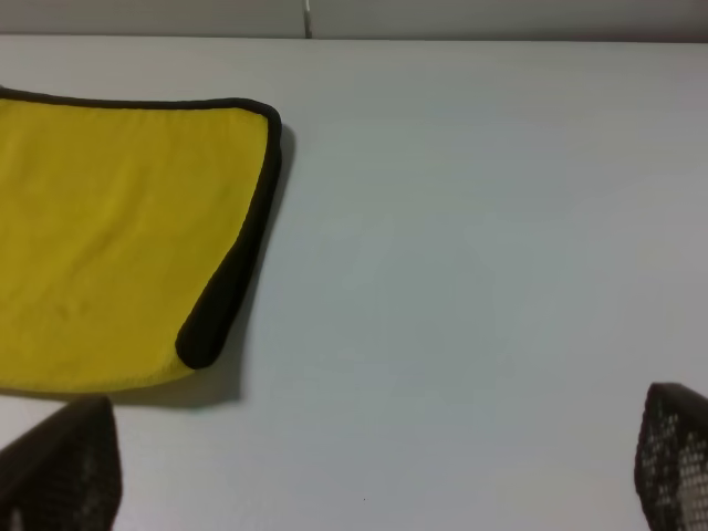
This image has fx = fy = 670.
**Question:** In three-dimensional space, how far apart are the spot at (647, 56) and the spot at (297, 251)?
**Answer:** That's roughly 38.1 centimetres.

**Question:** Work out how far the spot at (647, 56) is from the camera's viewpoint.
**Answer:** Somewhere near 61.5 centimetres.

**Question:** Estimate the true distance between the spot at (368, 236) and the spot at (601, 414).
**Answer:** Around 19.3 centimetres, point to point.

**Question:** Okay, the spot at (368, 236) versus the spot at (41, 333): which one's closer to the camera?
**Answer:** The nearer one is the spot at (41, 333).

